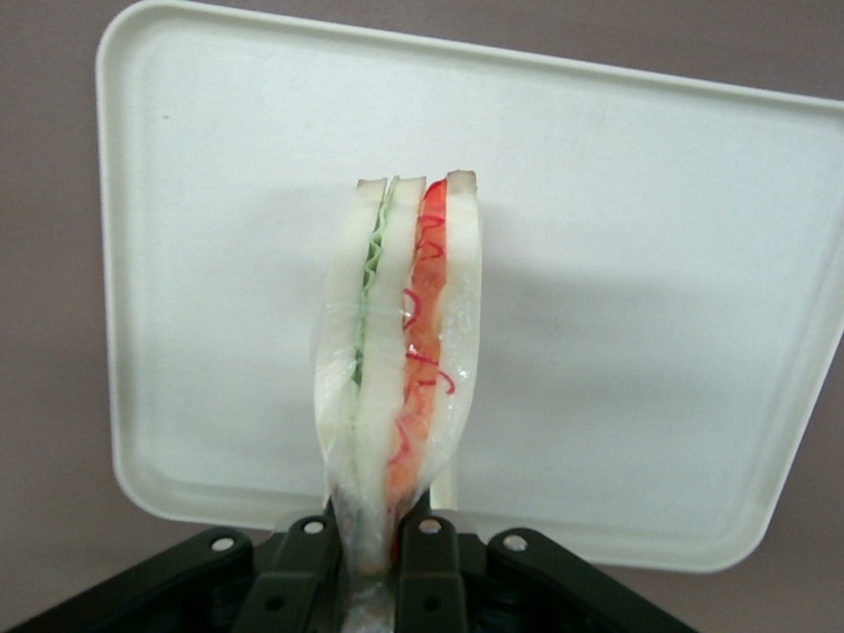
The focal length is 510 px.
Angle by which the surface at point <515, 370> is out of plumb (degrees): 90 degrees
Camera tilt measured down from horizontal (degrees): 75 degrees
